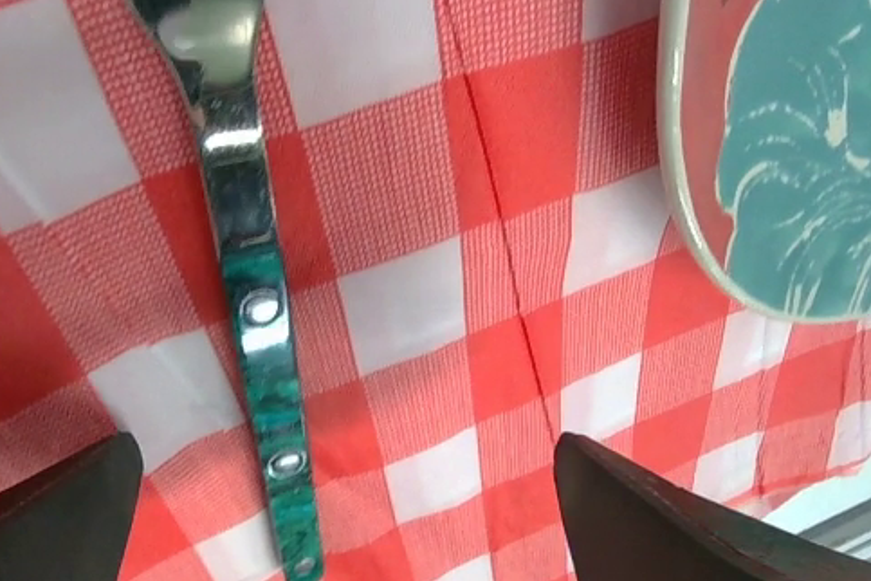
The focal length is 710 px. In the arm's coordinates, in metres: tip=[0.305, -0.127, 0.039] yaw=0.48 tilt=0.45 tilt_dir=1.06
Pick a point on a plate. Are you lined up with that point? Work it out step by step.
Plate: at (790, 85)
Spot straight below the gripper: (314, 395)
Offset right in the image ≈ 0.106 m
Offset up in the image ≈ 0.062 m
Image right, in the arm's axes = (cos(yaw), sin(yaw)) = (cos(0.48), sin(0.48)) = (0.887, 0.462)
Image up, in the arm's axes = (-sin(yaw), cos(yaw)) = (-0.462, 0.887)
Move = offset right × image right + offset up × image up = 0.106 × (0.887, 0.462) + 0.062 × (-0.462, 0.887) = (0.065, 0.104) m
Target = tip + move = (0.305, -0.127) + (0.065, 0.104) = (0.370, -0.023) m
Length of the move = √(0.065² + 0.104²) = 0.123 m
Lined up (within 0.02 m)? 0.123 ≥ 0.02, so no
